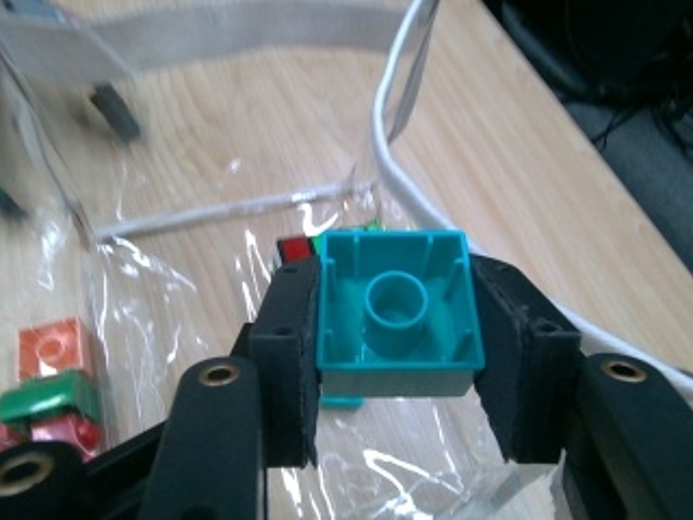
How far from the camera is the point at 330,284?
9.6 cm

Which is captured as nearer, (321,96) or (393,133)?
(393,133)

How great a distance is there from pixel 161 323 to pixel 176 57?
0.160 meters

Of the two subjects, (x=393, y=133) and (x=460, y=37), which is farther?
(x=460, y=37)

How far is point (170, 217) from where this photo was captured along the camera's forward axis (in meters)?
0.326

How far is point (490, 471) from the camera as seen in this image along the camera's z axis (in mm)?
284

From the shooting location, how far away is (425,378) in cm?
8.9

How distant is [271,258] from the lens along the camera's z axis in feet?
1.080

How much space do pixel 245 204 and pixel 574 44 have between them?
5.081ft

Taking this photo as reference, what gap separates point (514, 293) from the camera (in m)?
0.082

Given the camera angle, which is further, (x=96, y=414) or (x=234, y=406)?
(x=96, y=414)

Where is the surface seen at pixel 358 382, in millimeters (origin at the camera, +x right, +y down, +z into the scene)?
(2, 23, 89)

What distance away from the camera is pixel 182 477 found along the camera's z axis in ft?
0.164

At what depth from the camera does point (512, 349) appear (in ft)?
0.245

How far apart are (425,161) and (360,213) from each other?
0.281ft

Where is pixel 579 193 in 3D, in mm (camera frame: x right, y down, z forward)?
(210, -60, 420)

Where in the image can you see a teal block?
[397,317]

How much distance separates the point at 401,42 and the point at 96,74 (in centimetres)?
11.9
